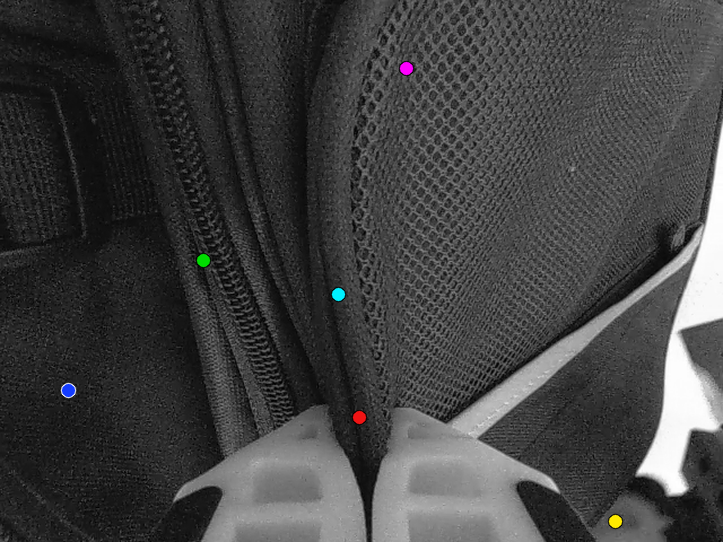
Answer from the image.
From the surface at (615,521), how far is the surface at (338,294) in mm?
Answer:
144 mm
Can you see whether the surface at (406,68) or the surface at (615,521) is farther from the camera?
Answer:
the surface at (615,521)
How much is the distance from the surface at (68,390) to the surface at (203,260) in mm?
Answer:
54 mm
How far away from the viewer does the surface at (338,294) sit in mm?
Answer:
75 mm
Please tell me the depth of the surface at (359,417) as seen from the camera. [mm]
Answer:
81 mm
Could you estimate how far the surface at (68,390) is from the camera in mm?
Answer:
110 mm
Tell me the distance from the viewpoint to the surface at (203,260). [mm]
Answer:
94 mm
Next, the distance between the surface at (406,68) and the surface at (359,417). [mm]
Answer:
61 mm
